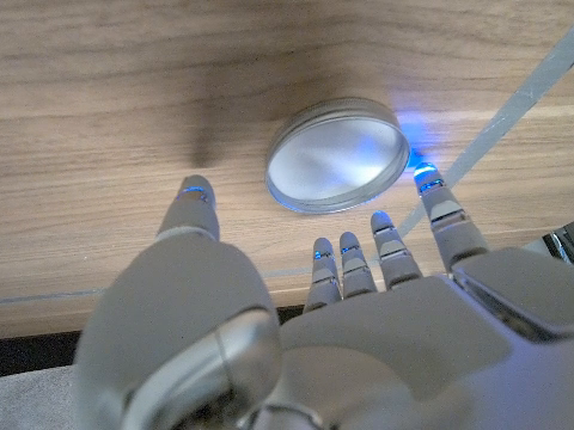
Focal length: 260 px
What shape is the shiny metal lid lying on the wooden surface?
The lid is round.
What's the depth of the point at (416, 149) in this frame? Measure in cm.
17.3 cm
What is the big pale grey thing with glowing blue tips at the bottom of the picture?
It's a robotic hand with its fingers spread out.
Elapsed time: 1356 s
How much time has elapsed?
1356 s
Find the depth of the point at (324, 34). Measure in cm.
10.8 cm
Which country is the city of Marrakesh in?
Marrakesh is in Morocco.
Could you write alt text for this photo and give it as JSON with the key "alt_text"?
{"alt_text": "A grey robotic hand with blue lights on its fingertips reaching towards a silver lid on a wood-grain surface."}
